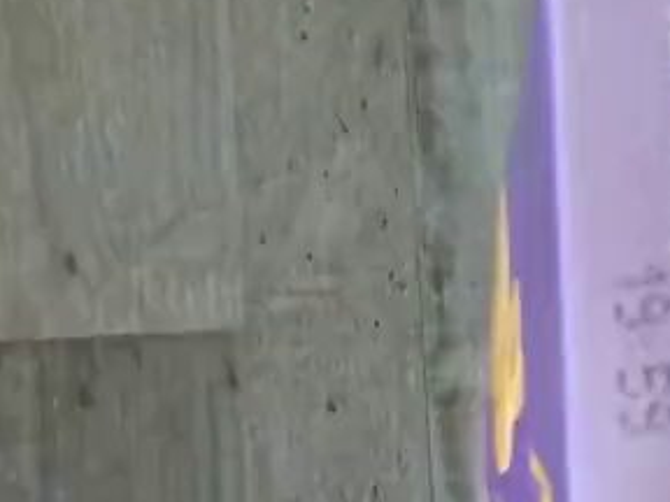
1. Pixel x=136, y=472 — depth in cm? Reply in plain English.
The depth is 44.2 cm.
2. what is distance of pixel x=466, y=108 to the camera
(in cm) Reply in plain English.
45.9 cm from the camera.
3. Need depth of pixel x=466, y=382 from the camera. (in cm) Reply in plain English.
44.8 cm from the camera.
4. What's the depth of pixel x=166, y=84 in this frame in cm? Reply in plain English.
Approximately 45.9 cm.
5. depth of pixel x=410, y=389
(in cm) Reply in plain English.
Roughly 44.7 cm from the viewpoint.
